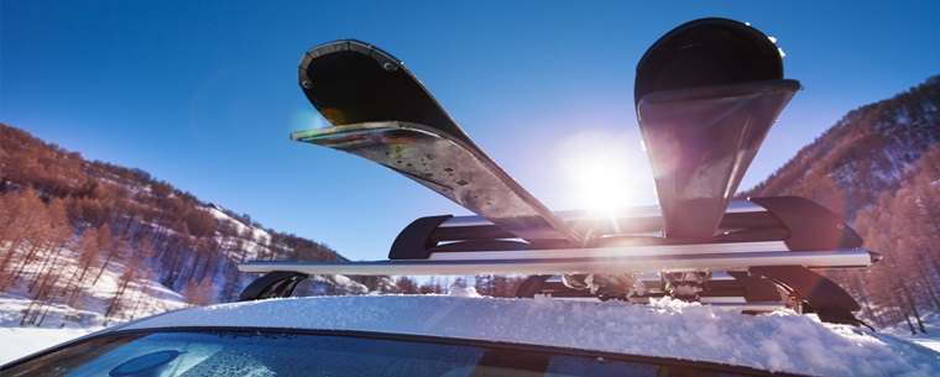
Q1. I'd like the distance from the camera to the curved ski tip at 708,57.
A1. 476 mm

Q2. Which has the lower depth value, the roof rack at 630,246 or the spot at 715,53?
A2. the spot at 715,53

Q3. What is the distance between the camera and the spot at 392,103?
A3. 610 mm

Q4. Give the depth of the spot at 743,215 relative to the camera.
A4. 833 mm

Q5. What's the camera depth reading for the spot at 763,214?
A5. 825 mm

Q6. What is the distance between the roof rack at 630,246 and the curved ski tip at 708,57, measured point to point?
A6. 396 mm

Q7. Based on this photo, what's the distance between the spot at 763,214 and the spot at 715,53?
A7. 461 mm

